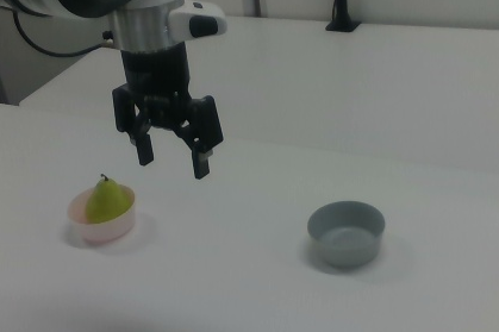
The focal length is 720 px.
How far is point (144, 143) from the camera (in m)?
0.922
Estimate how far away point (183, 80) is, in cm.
83.6
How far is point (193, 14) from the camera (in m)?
0.795
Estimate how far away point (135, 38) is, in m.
0.789
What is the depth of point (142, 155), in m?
0.922
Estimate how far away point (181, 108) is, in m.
0.839
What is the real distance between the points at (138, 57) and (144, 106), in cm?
7.0
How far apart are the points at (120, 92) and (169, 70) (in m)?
0.102
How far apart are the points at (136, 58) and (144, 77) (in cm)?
2.3
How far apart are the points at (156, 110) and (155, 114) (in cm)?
0.8
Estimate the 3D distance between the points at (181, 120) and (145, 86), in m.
0.063
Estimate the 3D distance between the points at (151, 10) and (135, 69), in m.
0.075
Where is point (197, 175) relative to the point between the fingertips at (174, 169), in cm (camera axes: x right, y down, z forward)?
3.1, 0.8, -3.6
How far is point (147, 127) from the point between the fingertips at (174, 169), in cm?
6.4
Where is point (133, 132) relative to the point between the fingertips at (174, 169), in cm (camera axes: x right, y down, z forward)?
-5.0, -4.6, -0.5
